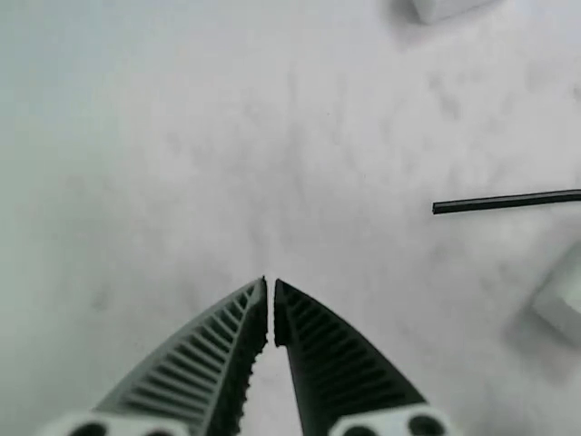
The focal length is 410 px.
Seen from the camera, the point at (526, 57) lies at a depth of 193 millimeters.
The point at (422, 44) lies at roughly 203 millimeters from the camera.
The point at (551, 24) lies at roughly 195 millimeters from the camera.
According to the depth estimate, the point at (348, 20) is 213 millimeters from the camera.
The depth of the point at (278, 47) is 217 millimeters.
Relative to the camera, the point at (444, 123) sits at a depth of 192 millimeters.
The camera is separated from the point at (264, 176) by 200 millimeters.
